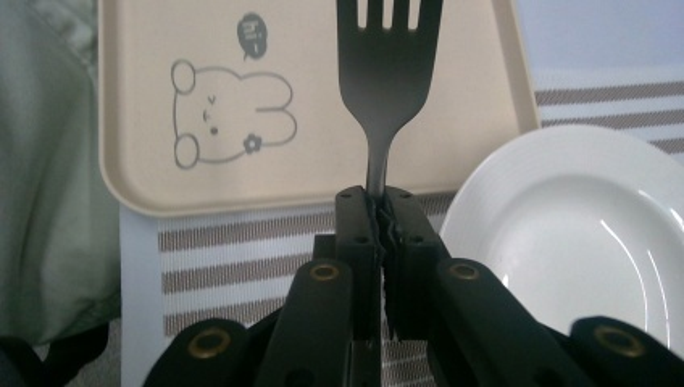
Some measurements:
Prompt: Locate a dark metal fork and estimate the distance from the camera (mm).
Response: (387, 83), 94 mm

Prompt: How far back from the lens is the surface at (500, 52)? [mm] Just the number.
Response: 251

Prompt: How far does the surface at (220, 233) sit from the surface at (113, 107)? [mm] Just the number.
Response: 95

